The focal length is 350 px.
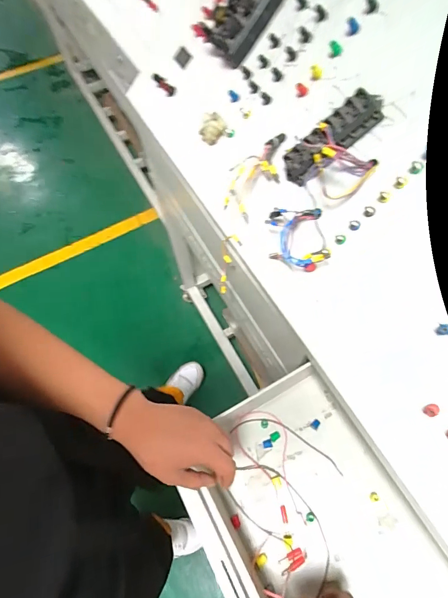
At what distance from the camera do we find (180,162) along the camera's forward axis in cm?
85.8

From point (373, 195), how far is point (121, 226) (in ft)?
5.476

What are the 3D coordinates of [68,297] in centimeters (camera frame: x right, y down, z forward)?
(-81.6, -0.9, 181.8)

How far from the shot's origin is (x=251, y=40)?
1.896ft

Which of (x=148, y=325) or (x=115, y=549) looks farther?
(x=148, y=325)

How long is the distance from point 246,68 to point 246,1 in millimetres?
90

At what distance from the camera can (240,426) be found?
60.4cm

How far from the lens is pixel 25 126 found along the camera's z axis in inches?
92.73

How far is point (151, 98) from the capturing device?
2.520 feet

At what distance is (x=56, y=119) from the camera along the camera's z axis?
7.655ft

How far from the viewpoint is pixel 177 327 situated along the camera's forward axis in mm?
1722

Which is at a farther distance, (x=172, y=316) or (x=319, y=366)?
(x=172, y=316)

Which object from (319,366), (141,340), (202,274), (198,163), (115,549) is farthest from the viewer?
(141,340)

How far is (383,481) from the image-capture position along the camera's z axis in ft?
1.765

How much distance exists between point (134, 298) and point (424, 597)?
1.585 meters

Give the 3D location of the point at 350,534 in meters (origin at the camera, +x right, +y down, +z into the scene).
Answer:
(0.189, 0.353, 0.518)

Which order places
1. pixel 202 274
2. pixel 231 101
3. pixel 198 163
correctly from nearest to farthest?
pixel 231 101 < pixel 198 163 < pixel 202 274

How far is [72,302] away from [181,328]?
61.0cm

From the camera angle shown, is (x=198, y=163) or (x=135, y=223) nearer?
(x=198, y=163)

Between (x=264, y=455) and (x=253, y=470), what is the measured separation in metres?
0.029

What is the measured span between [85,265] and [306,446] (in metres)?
1.608

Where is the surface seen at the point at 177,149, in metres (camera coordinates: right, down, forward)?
(-0.112, -0.362, 0.838)

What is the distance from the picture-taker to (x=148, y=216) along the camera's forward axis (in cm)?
189.9
